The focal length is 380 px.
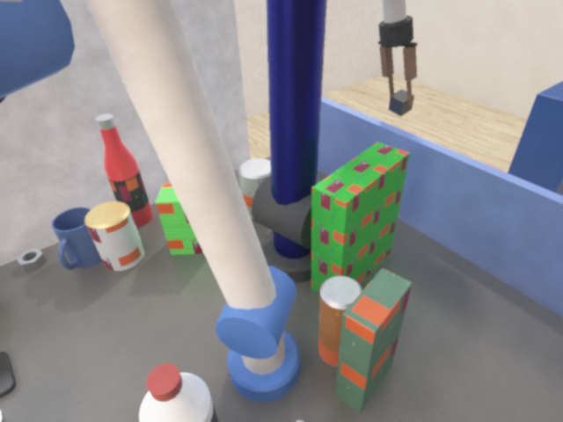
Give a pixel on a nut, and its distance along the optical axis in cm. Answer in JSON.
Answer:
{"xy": [32, 260], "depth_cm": 70.4}

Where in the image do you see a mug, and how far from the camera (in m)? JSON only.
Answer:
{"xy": [75, 239], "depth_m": 0.670}

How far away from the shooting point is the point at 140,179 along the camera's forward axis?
2.494ft

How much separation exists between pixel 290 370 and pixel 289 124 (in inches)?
12.75

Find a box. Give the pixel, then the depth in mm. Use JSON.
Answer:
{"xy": [356, 214], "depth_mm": 529}

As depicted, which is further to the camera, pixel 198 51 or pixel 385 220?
pixel 198 51

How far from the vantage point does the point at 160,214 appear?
66.8 cm

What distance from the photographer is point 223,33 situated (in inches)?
39.09

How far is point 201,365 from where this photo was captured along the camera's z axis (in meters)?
0.548

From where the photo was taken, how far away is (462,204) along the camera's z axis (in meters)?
0.682

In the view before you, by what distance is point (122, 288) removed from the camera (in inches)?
26.29

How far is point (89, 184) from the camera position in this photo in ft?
3.169

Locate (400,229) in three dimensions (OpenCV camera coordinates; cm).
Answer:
(23.6, 3.6, 76.1)

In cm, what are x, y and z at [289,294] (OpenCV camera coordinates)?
(1.0, 10.0, 45.8)

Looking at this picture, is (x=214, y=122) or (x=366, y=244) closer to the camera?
(x=214, y=122)

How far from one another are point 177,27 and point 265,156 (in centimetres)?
250.5

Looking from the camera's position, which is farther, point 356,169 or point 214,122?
point 356,169

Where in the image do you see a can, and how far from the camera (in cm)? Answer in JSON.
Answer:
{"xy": [115, 236], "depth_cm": 65.0}

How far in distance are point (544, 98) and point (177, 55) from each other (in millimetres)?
1664

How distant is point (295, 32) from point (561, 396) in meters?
0.565

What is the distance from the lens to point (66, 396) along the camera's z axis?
52.0 centimetres
